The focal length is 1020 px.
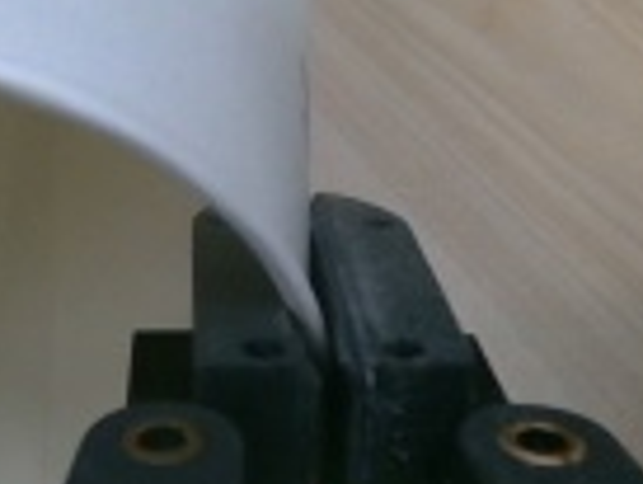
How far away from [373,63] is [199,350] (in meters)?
0.197

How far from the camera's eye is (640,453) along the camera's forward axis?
0.664 ft

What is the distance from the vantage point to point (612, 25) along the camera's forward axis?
27.0 cm

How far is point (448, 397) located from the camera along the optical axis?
0.078 meters

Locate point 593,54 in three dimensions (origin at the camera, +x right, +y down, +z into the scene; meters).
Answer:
(0.067, -0.047, 0.265)

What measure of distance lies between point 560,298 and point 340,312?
0.143m

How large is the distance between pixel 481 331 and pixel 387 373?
0.144 meters

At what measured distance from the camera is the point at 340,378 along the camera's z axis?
0.083 m

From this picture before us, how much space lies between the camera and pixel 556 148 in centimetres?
24.7

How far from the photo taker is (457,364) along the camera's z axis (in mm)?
78

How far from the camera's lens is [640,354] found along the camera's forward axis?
215 mm

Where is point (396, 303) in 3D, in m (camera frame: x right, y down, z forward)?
(0.006, 0.005, 0.087)

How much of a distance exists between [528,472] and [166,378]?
0.031 m

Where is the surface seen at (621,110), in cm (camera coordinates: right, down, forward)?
(7.1, -3.2, 25.3)

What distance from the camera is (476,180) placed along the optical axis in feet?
0.795

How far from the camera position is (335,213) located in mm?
102
